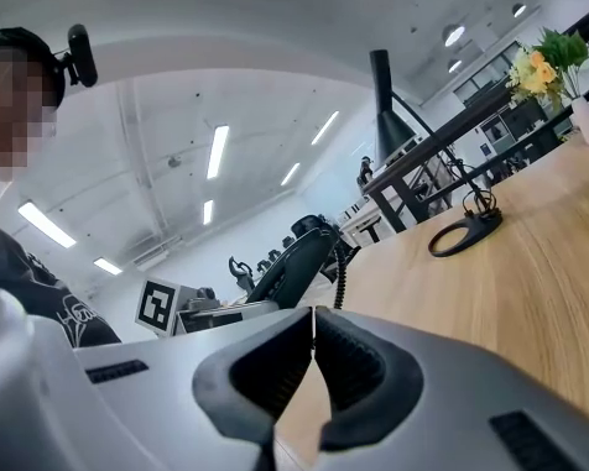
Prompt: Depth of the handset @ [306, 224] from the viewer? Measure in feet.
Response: about 5.3 feet

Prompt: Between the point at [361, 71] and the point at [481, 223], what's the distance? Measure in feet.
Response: about 8.1 feet

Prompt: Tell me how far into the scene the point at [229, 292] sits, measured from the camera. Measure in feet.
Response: about 16.1 feet

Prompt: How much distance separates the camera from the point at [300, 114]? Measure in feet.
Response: about 13.4 feet

